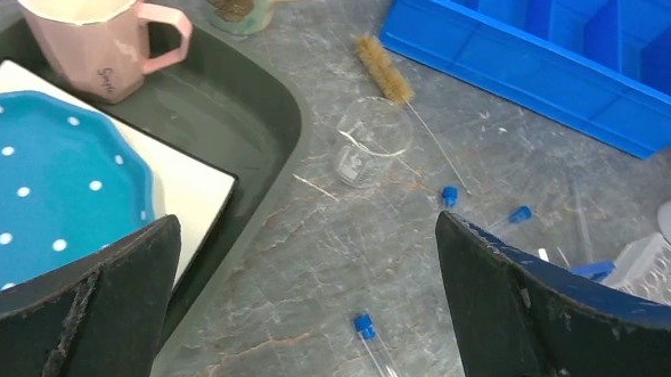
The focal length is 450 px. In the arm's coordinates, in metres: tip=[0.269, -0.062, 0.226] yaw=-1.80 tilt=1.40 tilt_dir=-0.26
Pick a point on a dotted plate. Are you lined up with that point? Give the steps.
Dotted plate: at (44, 185)
Spot straight below the gripper: (257, 336)
Gap right in the picture ≈ -0.154 m
Gap up in the picture ≈ 0.083 m
Picture right, in the arm's axes = (cos(yaw), sin(yaw)) = (cos(-1.80), sin(-1.80)) = (-0.227, -0.974)
Picture up, in the arm's axes = (-sin(yaw), cos(yaw)) = (0.974, -0.227)
Move = gap right · picture right + gap up · picture up = -0.154 · (-0.227, -0.974) + 0.083 · (0.974, -0.227) = (0.116, 0.131) m
Goal = tip + move = (0.269, -0.062) + (0.116, 0.131) = (0.385, 0.069) m
Length of the move = √(0.116² + 0.131²) = 0.175 m
Lined up (within 0.02 m)? 0.175 ≥ 0.02, so no
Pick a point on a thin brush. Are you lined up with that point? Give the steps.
Thin brush: at (373, 55)
Spot straight below the gripper: (257, 336)
Gap right in the picture ≈ 0.101 m
Gap up in the picture ≈ 0.279 m
Picture right, in the arm's axes = (cos(yaw), sin(yaw)) = (cos(-1.80), sin(-1.80)) = (-0.227, -0.974)
Picture up, in the arm's axes = (-sin(yaw), cos(yaw)) = (0.974, -0.227)
Move = gap right · picture right + gap up · picture up = 0.101 · (-0.227, -0.974) + 0.279 · (0.974, -0.227) = (0.249, -0.162) m
Goal = tip + move = (0.269, -0.062) + (0.249, -0.162) = (0.518, -0.224) m
Length of the move = √(0.249² + (-0.162)²) = 0.297 m
Lined up (within 0.02 m)? 0.297 ≥ 0.02, so no
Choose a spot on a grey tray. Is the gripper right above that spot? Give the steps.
Grey tray: at (217, 106)
Spot straight below the gripper: (257, 336)
Gap right in the picture ≈ -0.051 m
Gap up in the picture ≈ 0.203 m
Picture right, in the arm's axes = (cos(yaw), sin(yaw)) = (cos(-1.80), sin(-1.80)) = (-0.227, -0.974)
Picture up, in the arm's axes = (-sin(yaw), cos(yaw)) = (0.974, -0.227)
Move = gap right · picture right + gap up · picture up = -0.051 · (-0.227, -0.974) + 0.203 · (0.974, -0.227) = (0.209, 0.004) m
Goal = tip + move = (0.269, -0.062) + (0.209, 0.004) = (0.478, -0.058) m
Length of the move = √(0.209² + 0.004²) = 0.209 m
Lined up (within 0.02 m)? 0.209 ≥ 0.02, so no
